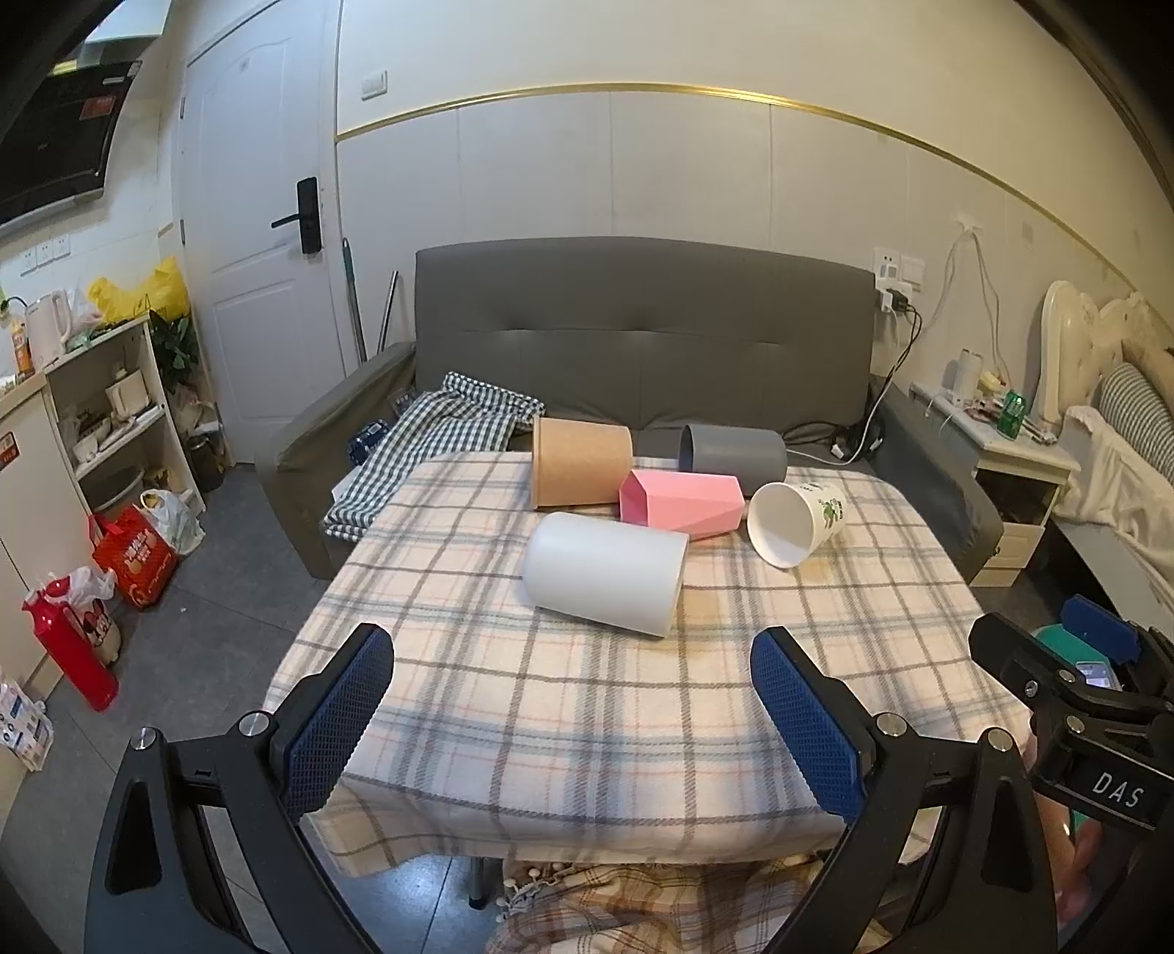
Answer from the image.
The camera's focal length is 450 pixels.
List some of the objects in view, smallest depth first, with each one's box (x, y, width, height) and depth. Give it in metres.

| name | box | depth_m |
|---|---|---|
| checkered cloth | [266, 453, 762, 421] | 0.244 |
| white cylindrical container | [522, 512, 167, 125] | 0.281 |
| white paper cup | [747, 483, 104, 86] | 0.348 |
| brown paper bucket | [531, 418, 102, 91] | 0.389 |
| dark gray cylindrical container | [679, 423, 108, 75] | 0.406 |
| gray sofa | [258, 237, 744, 344] | 0.983 |
| checkered cloth | [322, 372, 222, 170] | 1.008 |

